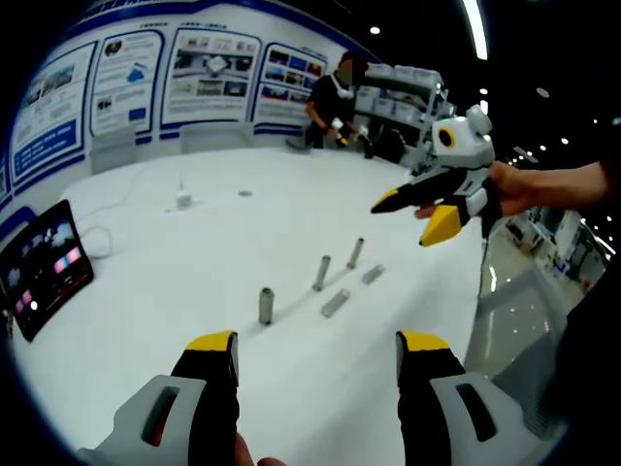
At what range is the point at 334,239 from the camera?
0.417 metres

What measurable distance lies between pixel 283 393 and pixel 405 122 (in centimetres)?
259.0

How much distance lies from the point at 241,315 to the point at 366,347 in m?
0.160

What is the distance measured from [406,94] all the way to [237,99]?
291.9cm

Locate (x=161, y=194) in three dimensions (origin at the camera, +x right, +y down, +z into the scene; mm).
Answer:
(-409, -116, 434)

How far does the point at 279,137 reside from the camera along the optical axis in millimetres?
2357

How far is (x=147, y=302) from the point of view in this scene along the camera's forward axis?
0.198 m

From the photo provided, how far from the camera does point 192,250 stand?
11.85 inches

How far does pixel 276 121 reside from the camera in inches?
85.71

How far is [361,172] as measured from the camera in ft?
3.350

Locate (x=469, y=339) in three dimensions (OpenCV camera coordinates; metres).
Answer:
(0.260, 0.170, 0.241)

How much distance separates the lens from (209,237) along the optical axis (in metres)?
0.338

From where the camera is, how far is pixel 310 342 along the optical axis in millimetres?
220

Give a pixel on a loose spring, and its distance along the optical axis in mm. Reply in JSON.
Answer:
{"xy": [334, 304], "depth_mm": 265}

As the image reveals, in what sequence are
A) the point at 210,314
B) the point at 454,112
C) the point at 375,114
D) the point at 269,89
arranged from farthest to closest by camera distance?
the point at 454,112 → the point at 375,114 → the point at 269,89 → the point at 210,314

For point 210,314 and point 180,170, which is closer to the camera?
point 210,314

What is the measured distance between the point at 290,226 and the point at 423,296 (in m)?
0.294

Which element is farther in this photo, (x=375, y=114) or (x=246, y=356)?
(x=375, y=114)
